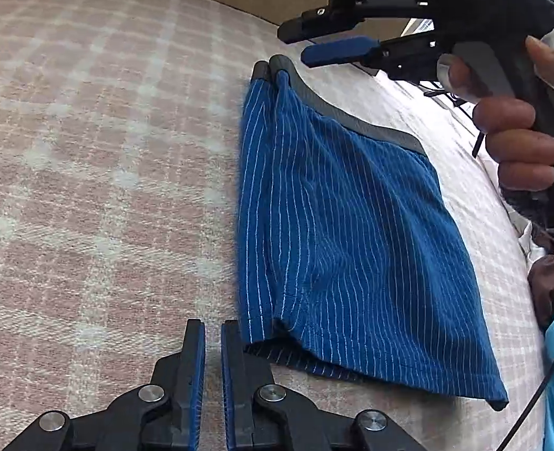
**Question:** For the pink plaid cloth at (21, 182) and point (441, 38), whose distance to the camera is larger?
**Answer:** point (441, 38)

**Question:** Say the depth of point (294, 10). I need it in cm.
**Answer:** 41.1 centimetres

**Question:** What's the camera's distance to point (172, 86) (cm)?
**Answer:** 23.0 centimetres

